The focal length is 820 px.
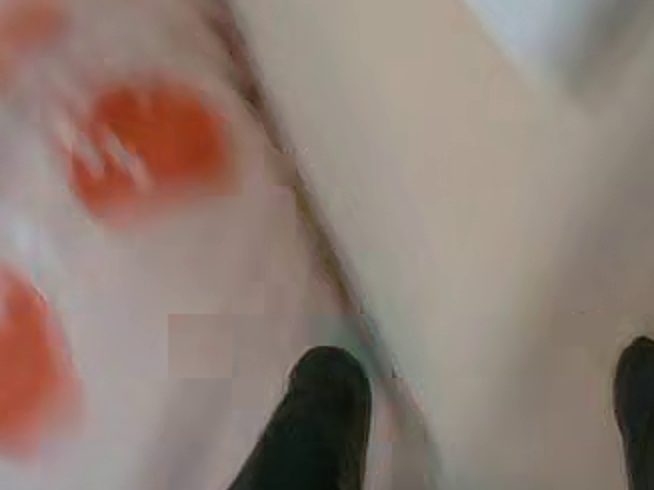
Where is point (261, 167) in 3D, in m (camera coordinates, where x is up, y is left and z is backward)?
(0.033, 0.027, -0.349)

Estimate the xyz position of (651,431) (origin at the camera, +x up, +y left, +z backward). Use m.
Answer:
(-0.021, -0.036, -0.086)

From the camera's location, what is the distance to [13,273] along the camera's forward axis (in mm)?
311

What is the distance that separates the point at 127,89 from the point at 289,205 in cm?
8.8

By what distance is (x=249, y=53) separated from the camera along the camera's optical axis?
39.0cm

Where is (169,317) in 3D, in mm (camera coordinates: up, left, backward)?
(-25, 54, -290)

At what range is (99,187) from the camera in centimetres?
32.4

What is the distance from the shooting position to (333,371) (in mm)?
97

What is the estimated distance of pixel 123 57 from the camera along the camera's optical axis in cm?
37.7

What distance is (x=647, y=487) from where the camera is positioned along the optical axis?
8.2cm

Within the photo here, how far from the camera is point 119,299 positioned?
296mm

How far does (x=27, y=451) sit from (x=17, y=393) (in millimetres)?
21

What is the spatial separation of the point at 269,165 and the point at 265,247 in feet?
0.161

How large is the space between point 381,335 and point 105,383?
3.69 inches

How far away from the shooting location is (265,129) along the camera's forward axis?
367 mm

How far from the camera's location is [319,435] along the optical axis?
3.20 inches
